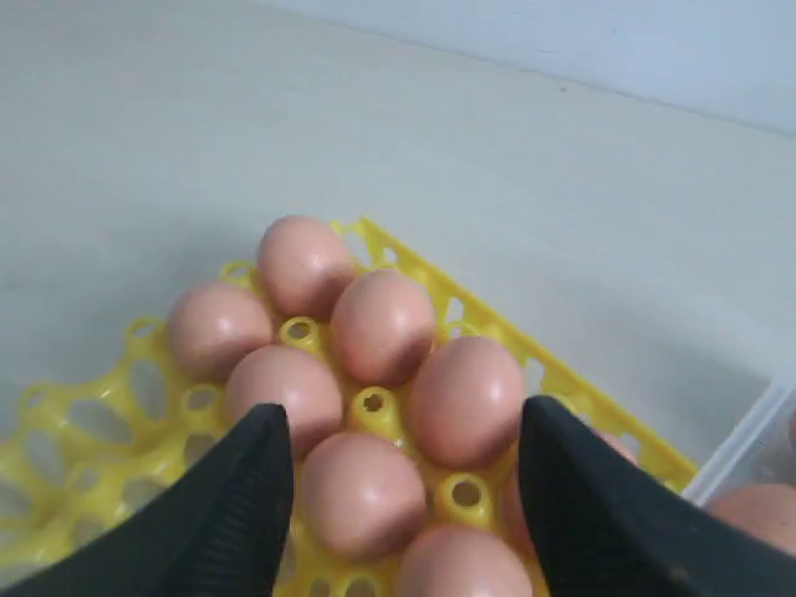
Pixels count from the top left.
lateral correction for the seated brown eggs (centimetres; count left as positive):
-2.3
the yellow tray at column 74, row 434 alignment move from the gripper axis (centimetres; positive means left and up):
[12.7, -7.1]
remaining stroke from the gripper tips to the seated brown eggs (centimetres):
8.0
